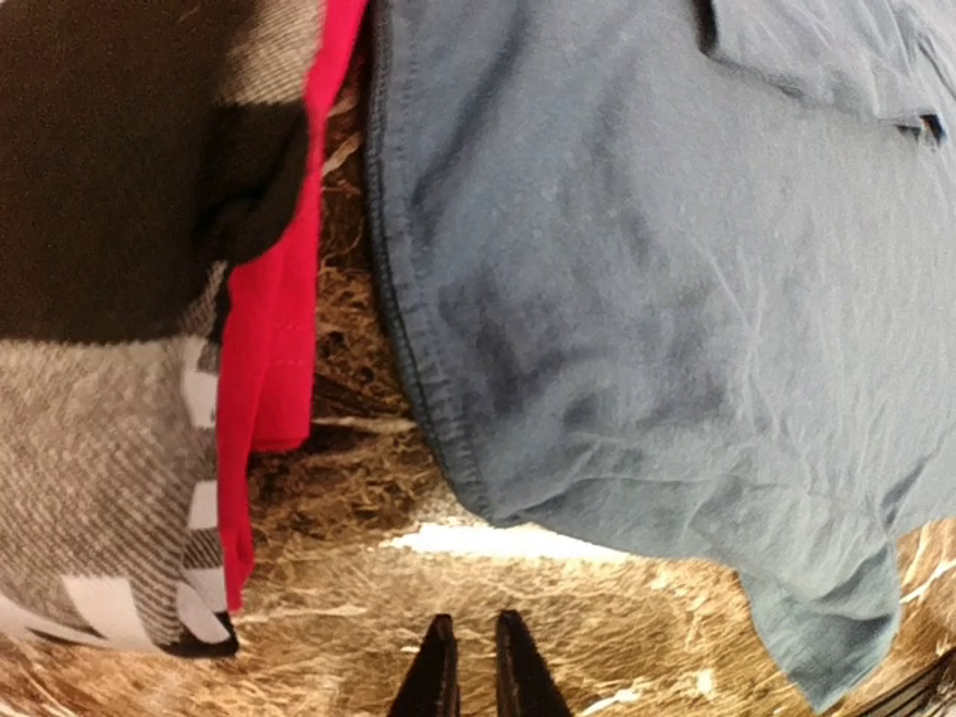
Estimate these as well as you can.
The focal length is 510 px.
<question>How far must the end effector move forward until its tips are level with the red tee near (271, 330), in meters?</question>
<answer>0.016 meters</answer>
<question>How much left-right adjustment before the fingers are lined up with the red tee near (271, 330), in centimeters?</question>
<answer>left: 3.6 centimeters</answer>
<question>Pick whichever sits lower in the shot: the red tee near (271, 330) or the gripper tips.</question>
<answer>the gripper tips</answer>
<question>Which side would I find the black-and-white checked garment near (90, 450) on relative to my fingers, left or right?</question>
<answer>left</answer>
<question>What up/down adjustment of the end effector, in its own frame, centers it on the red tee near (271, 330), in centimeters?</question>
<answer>up: 5.7 centimeters</answer>
